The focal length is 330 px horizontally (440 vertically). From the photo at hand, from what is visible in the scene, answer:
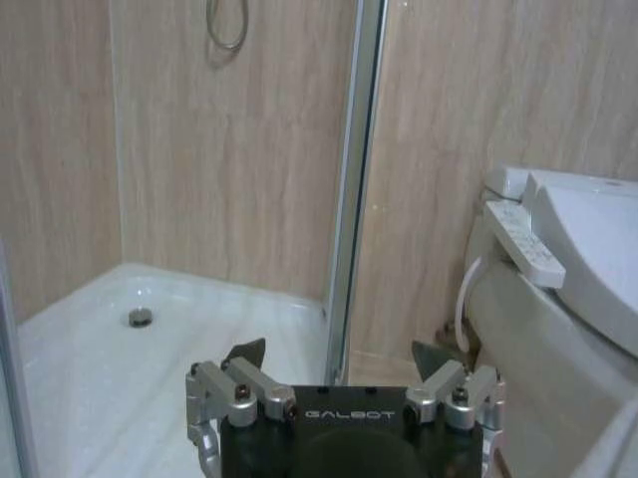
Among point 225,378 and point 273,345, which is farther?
point 273,345

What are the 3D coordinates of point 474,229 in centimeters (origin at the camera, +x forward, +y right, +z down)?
(100.4, 46.2, -2.8)

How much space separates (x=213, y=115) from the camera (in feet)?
3.598

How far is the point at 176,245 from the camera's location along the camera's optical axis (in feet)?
3.937

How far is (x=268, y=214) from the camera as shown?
3.772 ft

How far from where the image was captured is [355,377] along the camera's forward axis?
114.2 cm

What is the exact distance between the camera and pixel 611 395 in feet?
1.831

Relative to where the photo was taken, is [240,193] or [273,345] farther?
[240,193]

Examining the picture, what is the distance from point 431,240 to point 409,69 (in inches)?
16.90

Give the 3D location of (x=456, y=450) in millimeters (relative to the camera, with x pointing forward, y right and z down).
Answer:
(134, 54, 65)

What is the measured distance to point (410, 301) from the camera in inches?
46.37

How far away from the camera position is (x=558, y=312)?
0.659 metres

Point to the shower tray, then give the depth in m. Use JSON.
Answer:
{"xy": [119, 348], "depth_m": 0.940}

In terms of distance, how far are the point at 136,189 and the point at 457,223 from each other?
1.132 m

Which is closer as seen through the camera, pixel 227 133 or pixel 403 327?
pixel 227 133

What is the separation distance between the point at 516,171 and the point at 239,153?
0.854 metres

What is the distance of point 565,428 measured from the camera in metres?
0.663

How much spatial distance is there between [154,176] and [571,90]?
138.6 centimetres
